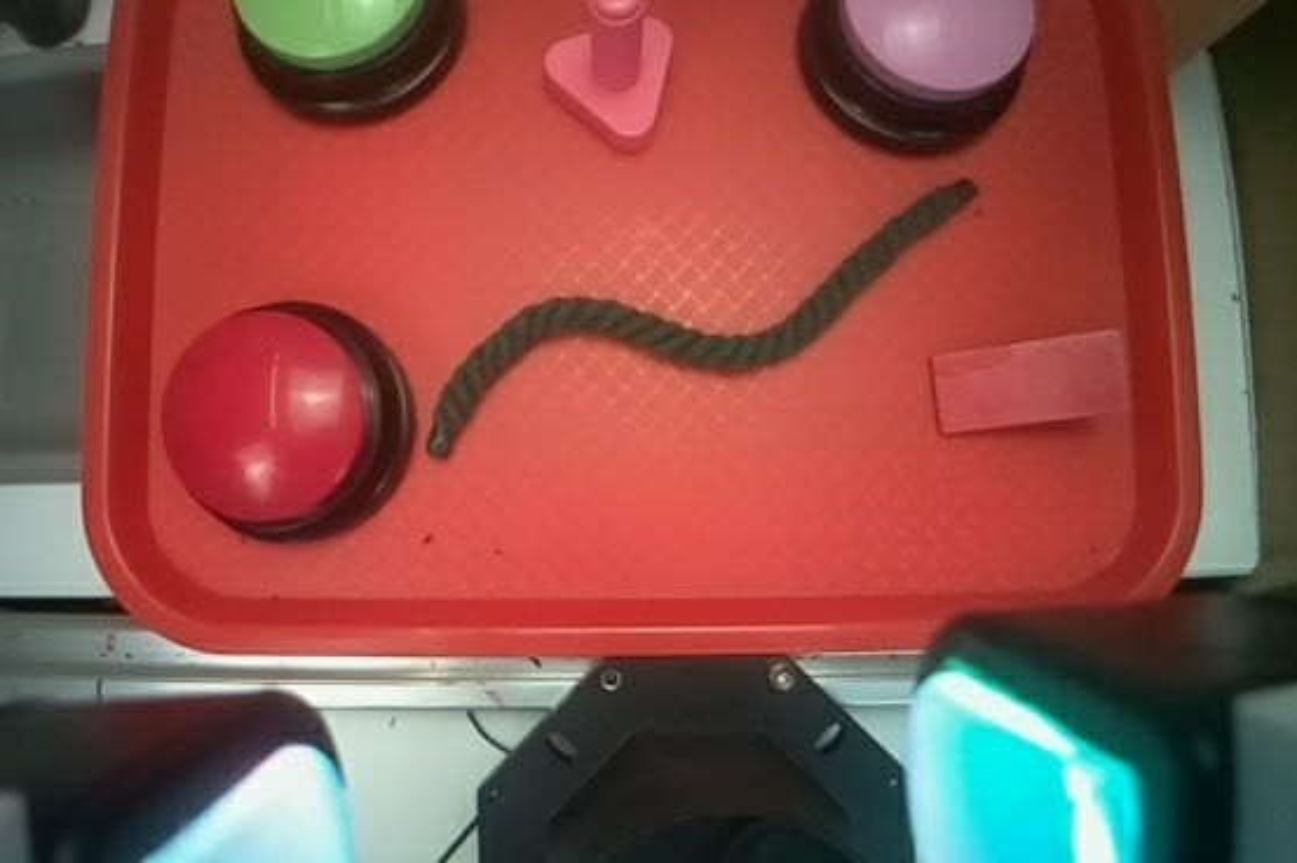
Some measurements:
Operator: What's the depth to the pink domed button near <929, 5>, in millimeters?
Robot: Approx. 264 mm.
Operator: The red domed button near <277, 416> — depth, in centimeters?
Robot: Approx. 24.3 cm.
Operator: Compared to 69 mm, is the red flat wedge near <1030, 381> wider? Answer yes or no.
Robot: No.
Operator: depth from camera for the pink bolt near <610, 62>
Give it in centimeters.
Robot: Approx. 26.5 cm.
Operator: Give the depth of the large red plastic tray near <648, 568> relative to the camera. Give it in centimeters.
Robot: Approx. 28.5 cm.
